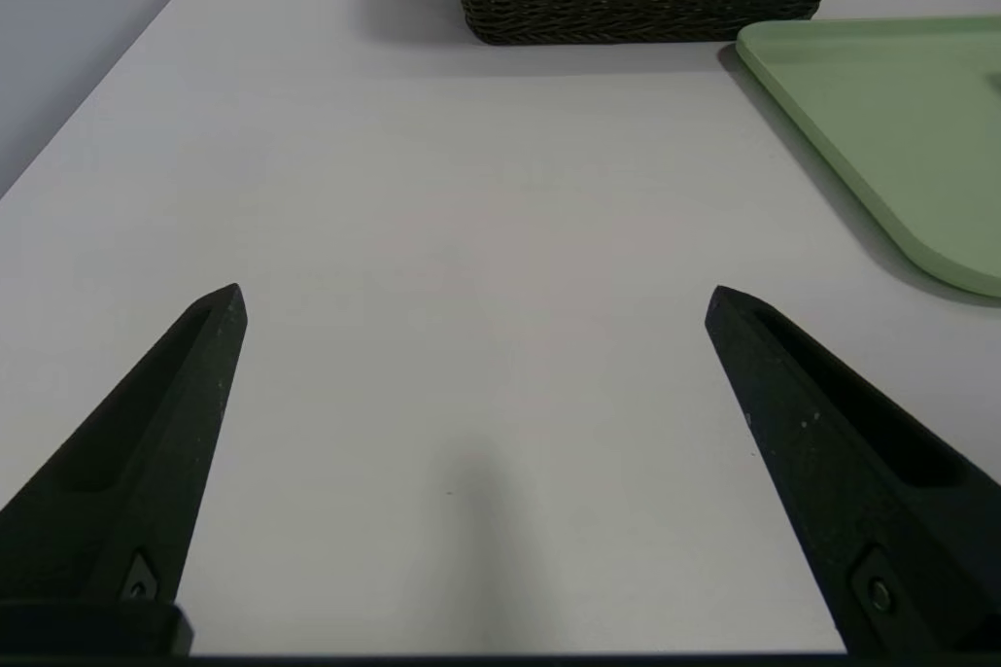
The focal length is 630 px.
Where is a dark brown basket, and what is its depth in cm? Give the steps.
Location: (531, 4)
Edge pixels: (464, 5), (817, 5)
Size in pixels = 817 - 464 = 353 px
Real size ≈ 23.6 cm
Distance = focal length * real size / size in pixels = 630 * 23.6 / 353 = 42.1 cm
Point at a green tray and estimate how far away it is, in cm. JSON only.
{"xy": [907, 96], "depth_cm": 36.5}
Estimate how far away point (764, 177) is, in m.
0.31
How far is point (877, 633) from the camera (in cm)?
7.6
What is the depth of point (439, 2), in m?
0.50
